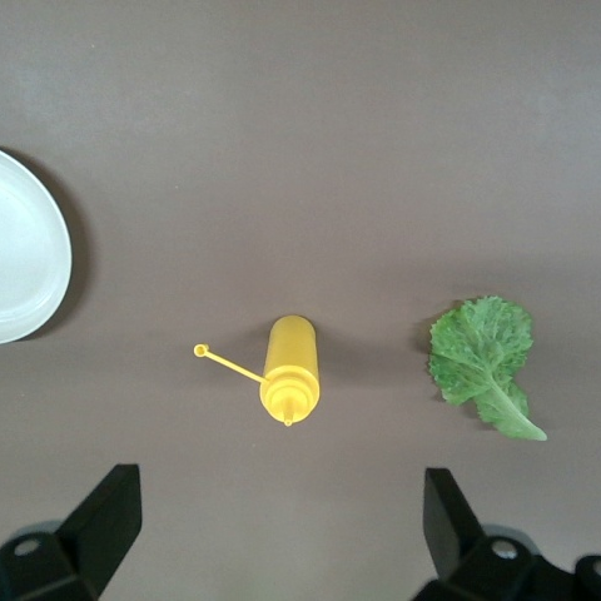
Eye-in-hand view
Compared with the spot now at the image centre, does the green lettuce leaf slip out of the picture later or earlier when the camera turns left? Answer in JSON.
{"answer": "earlier"}

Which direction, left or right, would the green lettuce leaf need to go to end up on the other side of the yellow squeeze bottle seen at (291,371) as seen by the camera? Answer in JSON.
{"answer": "left"}

